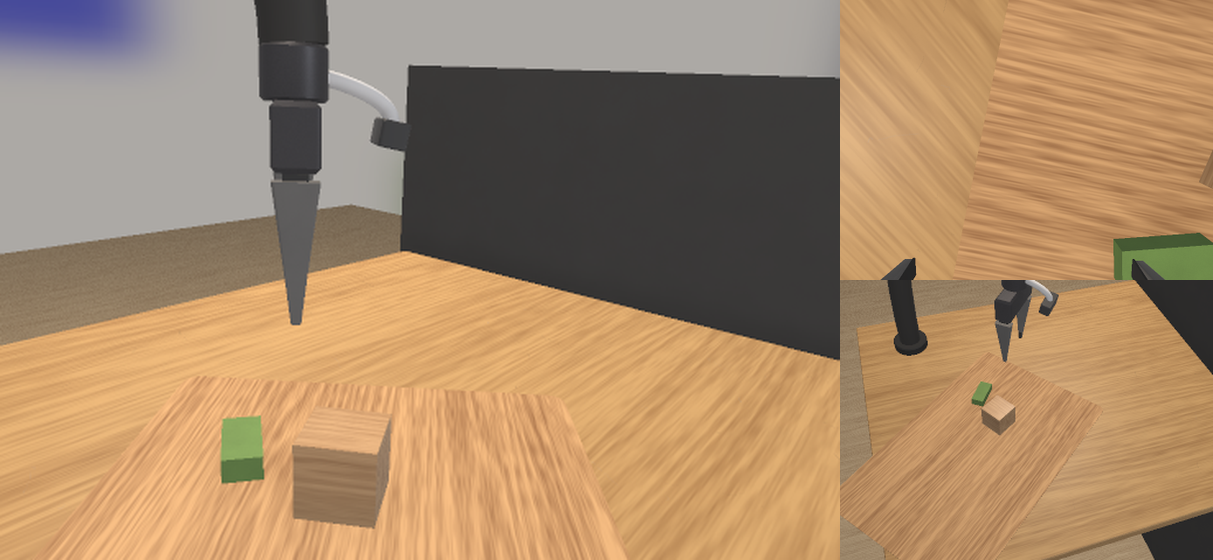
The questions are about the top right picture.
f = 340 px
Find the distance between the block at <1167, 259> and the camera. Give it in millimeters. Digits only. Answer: 230
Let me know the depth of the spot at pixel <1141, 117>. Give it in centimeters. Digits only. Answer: 23.4
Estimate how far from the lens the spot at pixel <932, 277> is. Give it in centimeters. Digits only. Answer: 24.5
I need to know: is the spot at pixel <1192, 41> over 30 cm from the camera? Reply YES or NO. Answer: NO.
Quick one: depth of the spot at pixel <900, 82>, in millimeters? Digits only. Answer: 223
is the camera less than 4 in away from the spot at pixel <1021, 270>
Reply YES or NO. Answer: NO.
